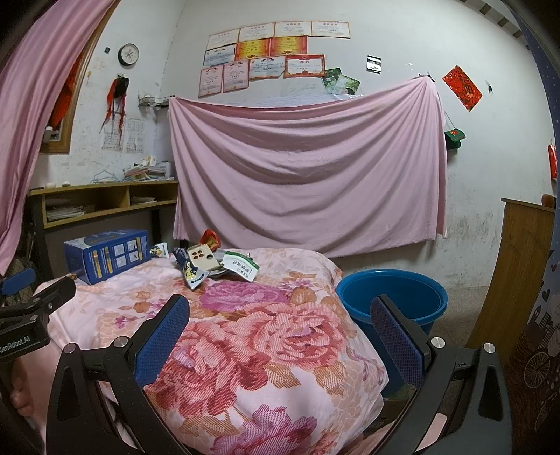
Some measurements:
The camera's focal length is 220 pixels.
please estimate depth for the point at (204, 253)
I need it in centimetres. 41.7 cm
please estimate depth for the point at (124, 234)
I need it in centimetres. 39.1 cm
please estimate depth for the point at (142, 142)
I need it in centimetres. 129.5 cm
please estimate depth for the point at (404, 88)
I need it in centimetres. 99.1 cm
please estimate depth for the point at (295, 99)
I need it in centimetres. 118.6 cm
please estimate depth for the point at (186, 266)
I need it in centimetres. 34.7 cm
